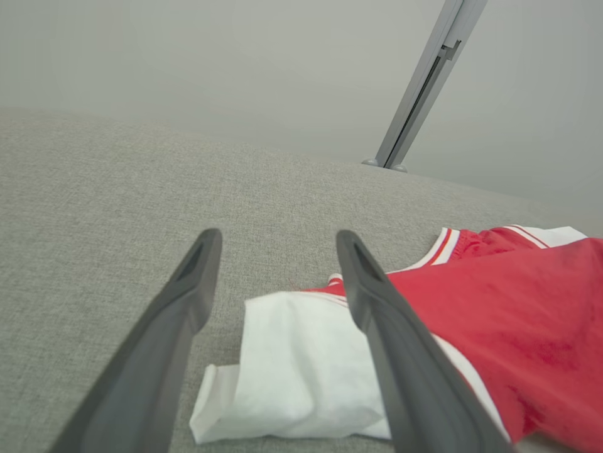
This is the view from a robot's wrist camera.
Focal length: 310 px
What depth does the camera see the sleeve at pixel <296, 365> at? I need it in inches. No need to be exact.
5 inches
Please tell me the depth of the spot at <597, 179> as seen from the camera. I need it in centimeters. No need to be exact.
73 centimeters
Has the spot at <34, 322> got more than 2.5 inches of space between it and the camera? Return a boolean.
True
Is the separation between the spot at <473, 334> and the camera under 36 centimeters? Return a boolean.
True
